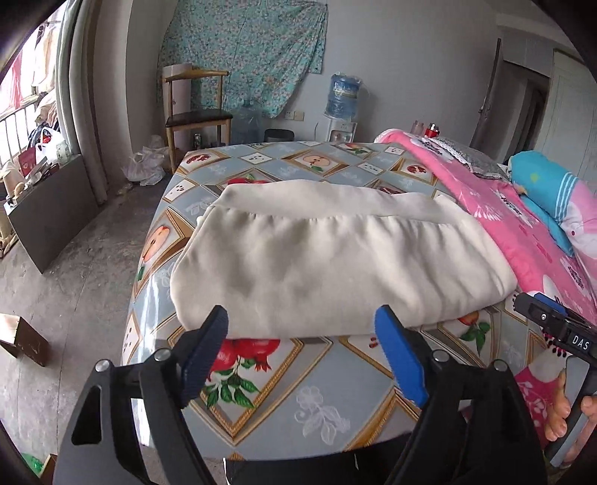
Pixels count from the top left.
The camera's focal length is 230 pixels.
Which one is more distant from the lens: the surface at 288,80 or the surface at 139,213? Use a full sentence.
=> Given the surface at 288,80 and the surface at 139,213, the farther one from the lens is the surface at 288,80.
What's the range from the camera to the surface at 136,179 (millimeters)? Use a full sentence.
=> The estimated depth of the surface at 136,179 from the camera is 1225 mm.
Is the surface at 195,203 farther from the camera than the surface at 255,140? (Y/N)
=> N.
please estimate depth for the surface at 177,120
In millimeters, please. Use a full sentence.
=> The surface at 177,120 appears at a camera distance of 1066 mm.
